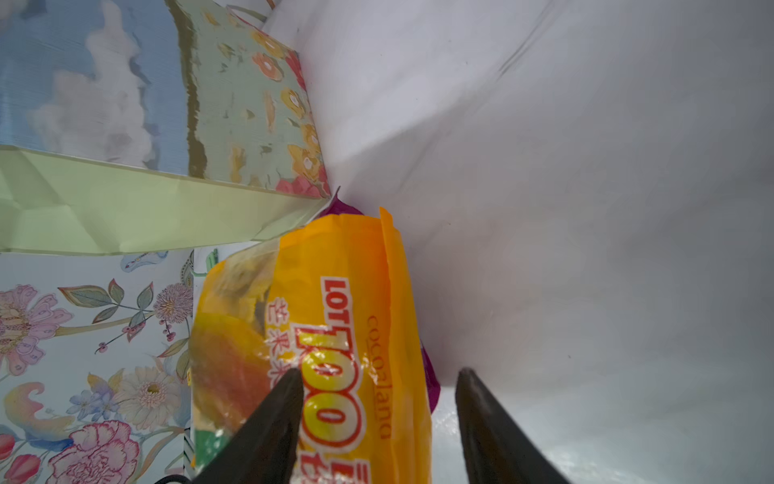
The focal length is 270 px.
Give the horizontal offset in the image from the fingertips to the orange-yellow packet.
left 2.8cm
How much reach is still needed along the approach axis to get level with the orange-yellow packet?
2.8cm
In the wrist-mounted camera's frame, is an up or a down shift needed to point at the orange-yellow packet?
up
